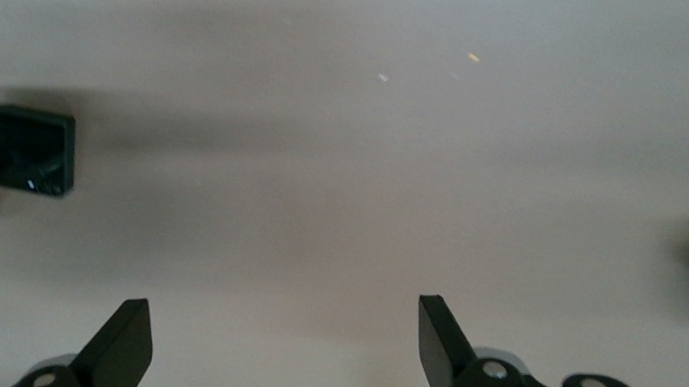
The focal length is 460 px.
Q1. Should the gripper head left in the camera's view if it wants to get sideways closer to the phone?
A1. Yes.

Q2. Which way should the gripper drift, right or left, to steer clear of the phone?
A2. Right.

